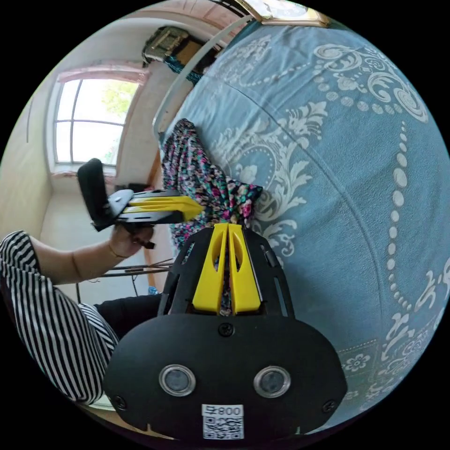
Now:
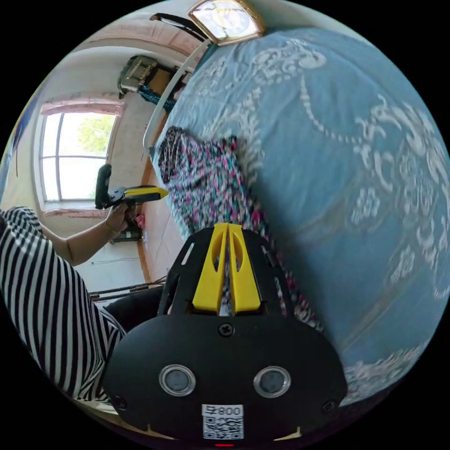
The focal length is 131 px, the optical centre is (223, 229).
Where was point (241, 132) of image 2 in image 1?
[272, 183]
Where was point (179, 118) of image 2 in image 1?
[195, 107]
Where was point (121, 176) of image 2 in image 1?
[137, 145]
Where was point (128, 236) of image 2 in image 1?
hidden
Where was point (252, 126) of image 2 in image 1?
[294, 184]
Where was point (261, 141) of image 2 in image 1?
[297, 226]
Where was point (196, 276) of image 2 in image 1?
on the gripper
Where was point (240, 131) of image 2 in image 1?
[271, 179]
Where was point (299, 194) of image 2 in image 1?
hidden
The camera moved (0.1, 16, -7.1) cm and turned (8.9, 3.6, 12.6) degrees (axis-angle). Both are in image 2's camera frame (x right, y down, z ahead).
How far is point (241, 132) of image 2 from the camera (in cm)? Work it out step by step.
In image 1: (272, 183)
Lens distortion: too large to triangulate
Depth ≈ 22.9 cm
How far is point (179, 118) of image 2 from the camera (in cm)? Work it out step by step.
In image 1: (195, 107)
Lens distortion: too large to triangulate
Depth ≈ 42.1 cm
